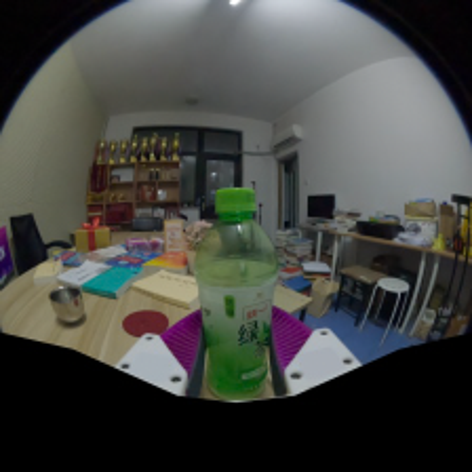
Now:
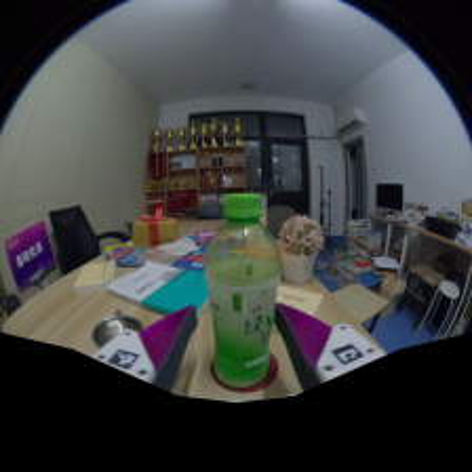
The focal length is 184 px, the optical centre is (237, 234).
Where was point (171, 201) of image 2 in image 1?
[109, 213]
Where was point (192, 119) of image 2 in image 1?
[136, 132]
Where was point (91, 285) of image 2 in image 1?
[46, 277]
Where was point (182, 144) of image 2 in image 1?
[123, 157]
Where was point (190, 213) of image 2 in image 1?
[126, 226]
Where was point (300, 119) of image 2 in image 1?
[237, 135]
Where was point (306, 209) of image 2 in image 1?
hidden
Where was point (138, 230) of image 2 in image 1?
[79, 237]
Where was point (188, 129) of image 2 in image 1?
[130, 142]
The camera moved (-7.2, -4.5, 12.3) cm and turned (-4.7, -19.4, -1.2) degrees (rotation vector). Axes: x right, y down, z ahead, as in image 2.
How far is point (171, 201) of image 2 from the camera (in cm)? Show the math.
In image 1: (109, 213)
Lens distortion: too large to triangulate
Depth ≈ 310.3 cm
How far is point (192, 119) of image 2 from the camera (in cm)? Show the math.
In image 1: (136, 132)
Lens distortion: too large to triangulate
Depth ≈ 300.1 cm
